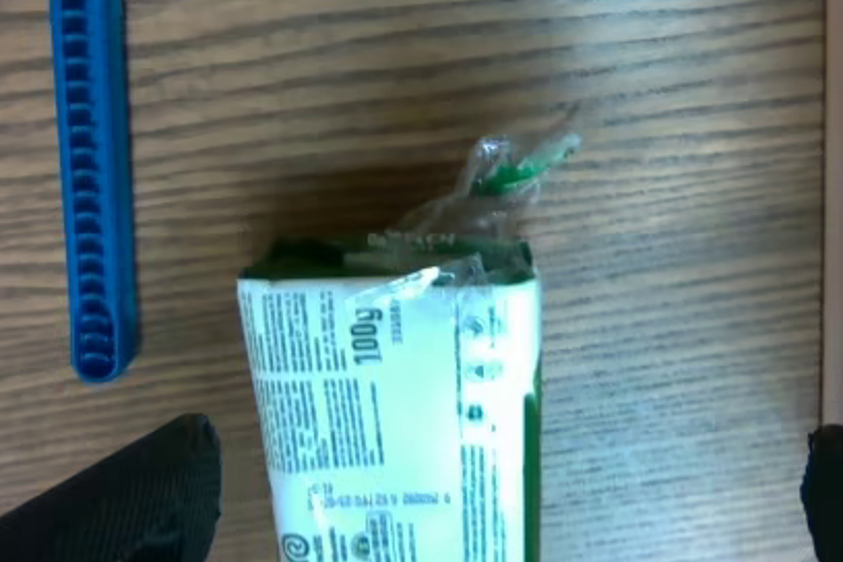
Is the toothbrush handle near (83, 5) higher or lower than the gripper's aim point in the wrist camera, and by what distance (centimeters)? Format: JSON Use signs: + is up. Answer: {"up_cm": 5.1}
Tell me whether the jaws would still fall short of the toothbrush handle near (83, 5) once pushed 3 cm along their axis. Format: JSON Answer: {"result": true}
Should you shift left or right to be lined up with the toothbrush handle near (83, 5)? Format: JSON Answer: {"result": "left"}
